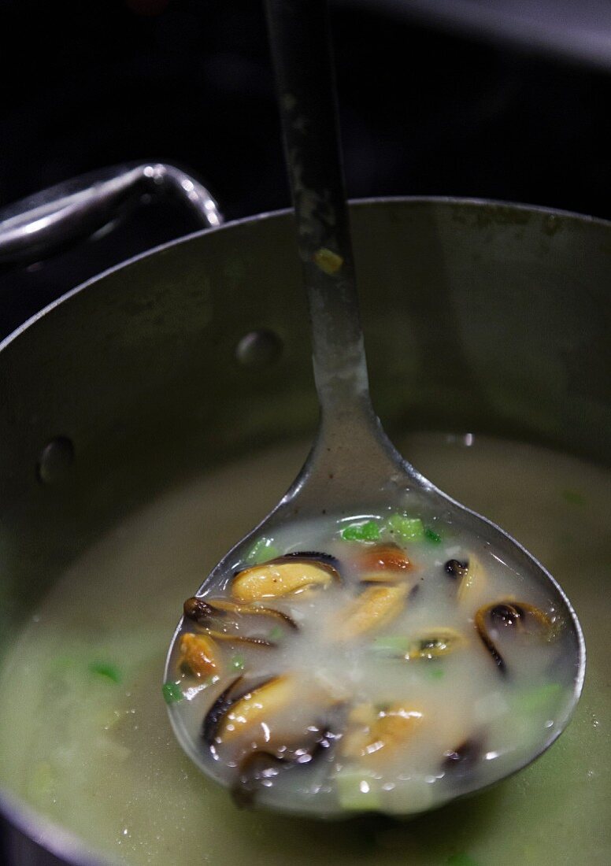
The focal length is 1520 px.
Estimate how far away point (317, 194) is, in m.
0.35
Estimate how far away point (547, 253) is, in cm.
39.4
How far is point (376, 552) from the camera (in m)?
0.36
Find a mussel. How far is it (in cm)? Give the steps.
Pixel: (268, 729)
Opposite edges: (212, 752), (337, 703)
Size in the image = √((337 - 212)² + (752 - 703)²) = 134 px
Actual size ≈ 2.9 cm
Depth = focal length · actual size / size in the image = 1520 · 2.9 / 134 = 32.9 cm
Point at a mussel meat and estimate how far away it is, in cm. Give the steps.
Pixel: (284, 577)
Opposite edges: (231, 588), (336, 564)
Size in the image = √((336 - 231)² + (588 - 564)²) = 108 px
Actual size ≈ 2.5 cm
Depth = focal length · actual size / size in the image = 1520 · 2.5 / 108 = 35.2 cm
